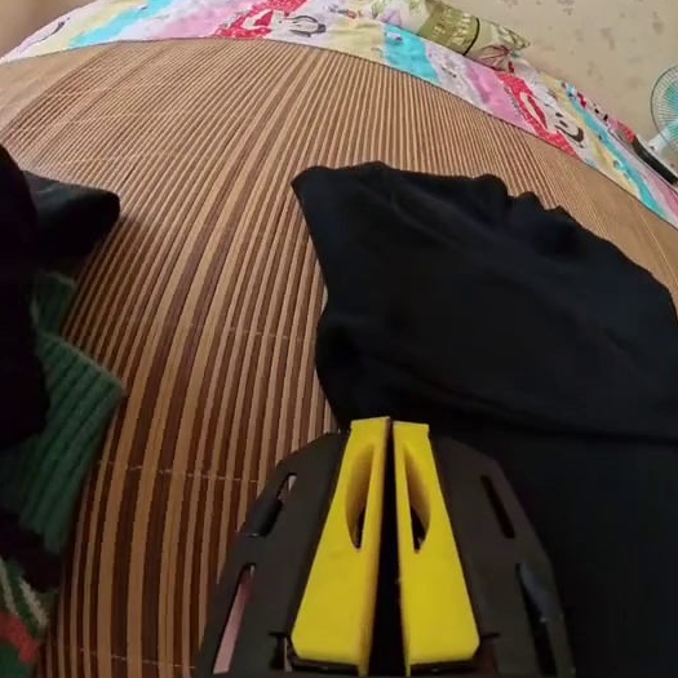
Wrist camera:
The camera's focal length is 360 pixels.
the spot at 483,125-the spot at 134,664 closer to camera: the spot at 134,664
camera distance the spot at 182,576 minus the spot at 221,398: -7.2 cm
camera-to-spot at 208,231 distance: 33.9 cm
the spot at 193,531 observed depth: 19.9 cm
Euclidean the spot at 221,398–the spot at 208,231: 17.2 cm
